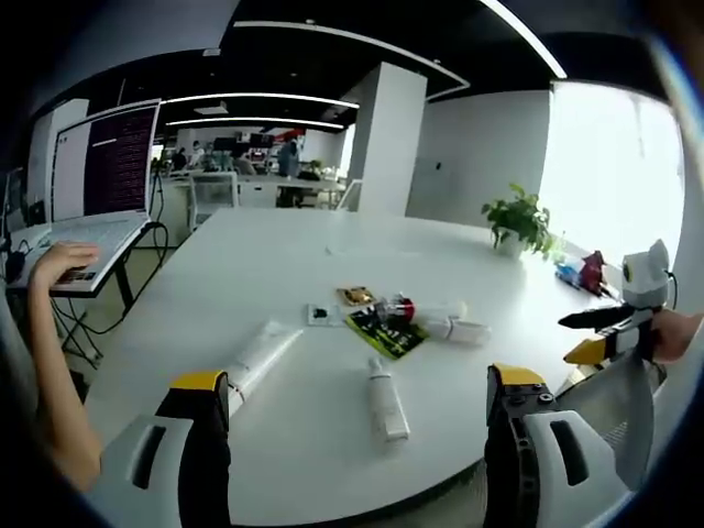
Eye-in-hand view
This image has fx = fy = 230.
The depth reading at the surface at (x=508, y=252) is ninety-five centimetres.
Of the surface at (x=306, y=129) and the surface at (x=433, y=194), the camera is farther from the surface at (x=306, y=129).
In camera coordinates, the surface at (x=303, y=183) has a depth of two hundred sixty centimetres.
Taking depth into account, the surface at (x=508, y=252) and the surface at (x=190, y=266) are one hundred twenty-three centimetres apart.
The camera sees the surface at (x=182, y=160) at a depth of three hundred sixty-two centimetres.
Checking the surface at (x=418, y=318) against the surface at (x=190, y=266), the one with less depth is the surface at (x=418, y=318).
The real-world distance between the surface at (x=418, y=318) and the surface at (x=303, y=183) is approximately two hundred fifty-seven centimetres.
